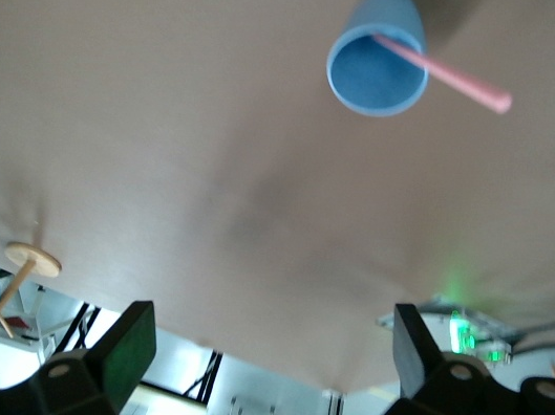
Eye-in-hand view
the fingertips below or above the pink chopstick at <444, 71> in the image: Below.
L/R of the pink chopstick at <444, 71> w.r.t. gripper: Right.
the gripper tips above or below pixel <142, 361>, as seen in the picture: Above.
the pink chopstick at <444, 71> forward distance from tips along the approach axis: 11.5 centimetres.
